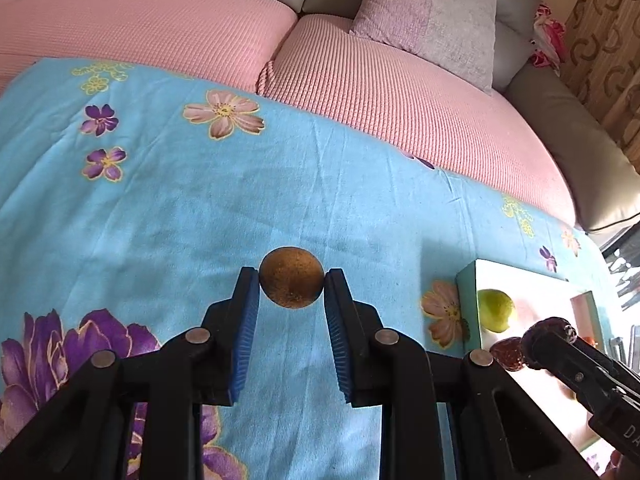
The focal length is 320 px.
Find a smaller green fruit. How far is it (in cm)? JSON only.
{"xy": [494, 305], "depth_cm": 23.1}
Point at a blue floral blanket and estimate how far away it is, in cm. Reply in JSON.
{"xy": [109, 198], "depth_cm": 22.7}
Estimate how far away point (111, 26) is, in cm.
41.5
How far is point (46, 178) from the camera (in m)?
0.214
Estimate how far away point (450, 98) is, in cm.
54.9
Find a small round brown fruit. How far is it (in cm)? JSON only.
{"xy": [292, 275], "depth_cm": 11.8}
